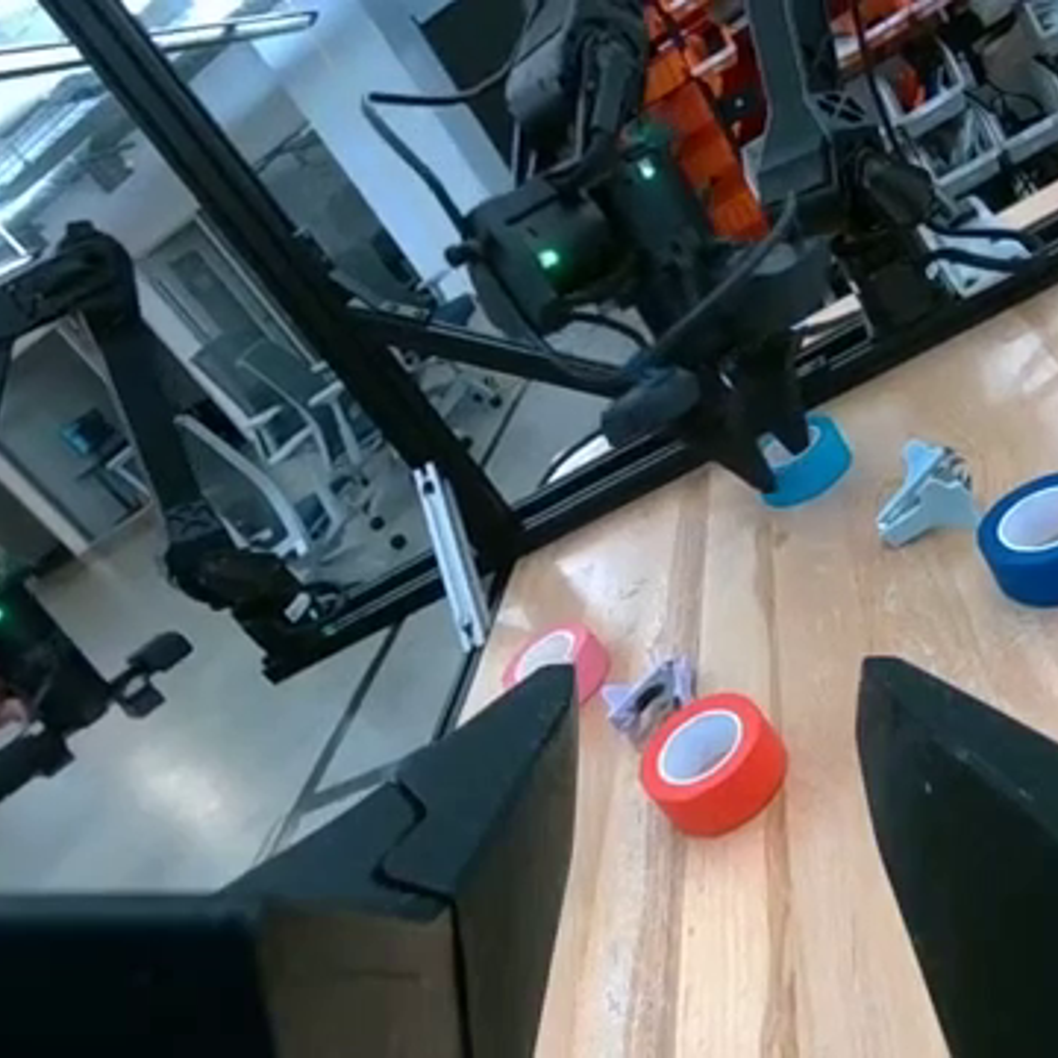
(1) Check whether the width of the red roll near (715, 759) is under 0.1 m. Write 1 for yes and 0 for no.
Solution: 1
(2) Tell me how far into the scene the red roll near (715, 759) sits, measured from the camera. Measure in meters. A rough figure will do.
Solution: 0.42 m
